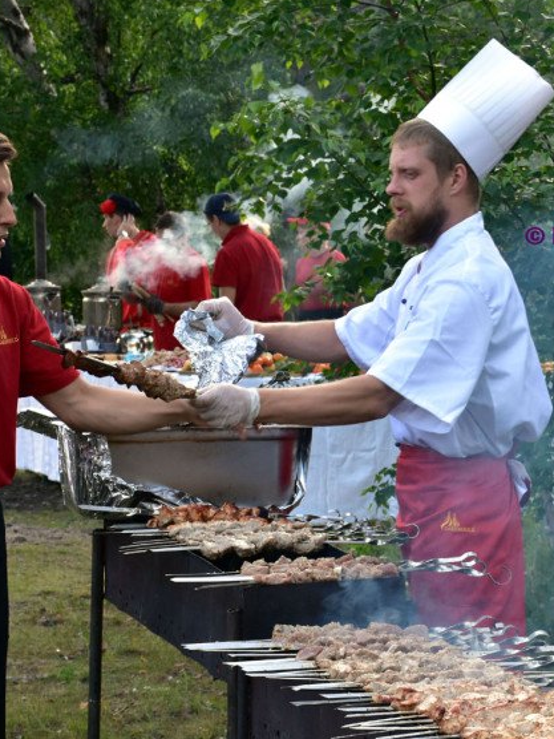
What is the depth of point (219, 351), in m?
4.21
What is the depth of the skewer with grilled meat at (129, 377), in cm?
361.9
